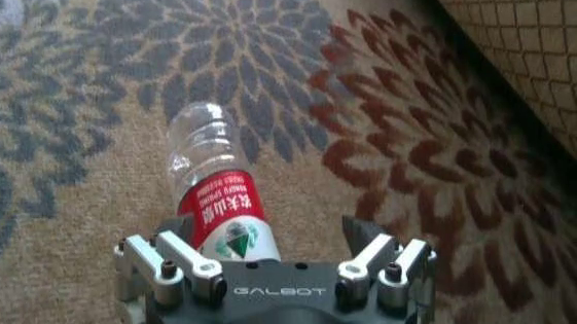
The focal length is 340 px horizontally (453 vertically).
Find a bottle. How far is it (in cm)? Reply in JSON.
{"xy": [212, 186], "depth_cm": 22.9}
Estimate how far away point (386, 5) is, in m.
0.632
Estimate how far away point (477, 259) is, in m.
0.331
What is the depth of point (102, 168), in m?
0.274
